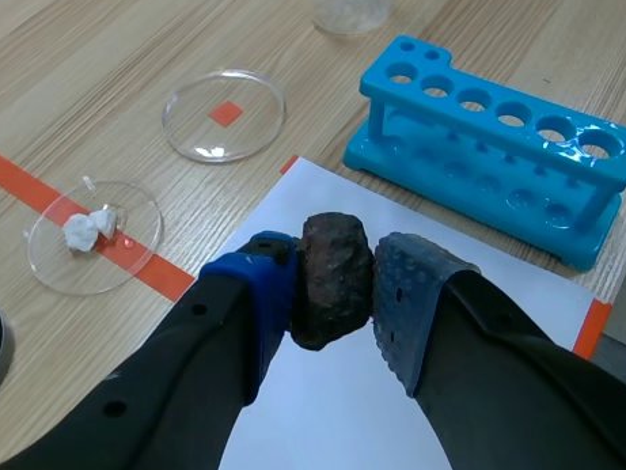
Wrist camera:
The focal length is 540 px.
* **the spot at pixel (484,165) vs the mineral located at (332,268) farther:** the spot at pixel (484,165)
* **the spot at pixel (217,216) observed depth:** 0.351 m
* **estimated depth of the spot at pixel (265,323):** 0.123 m
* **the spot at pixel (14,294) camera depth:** 0.322 m
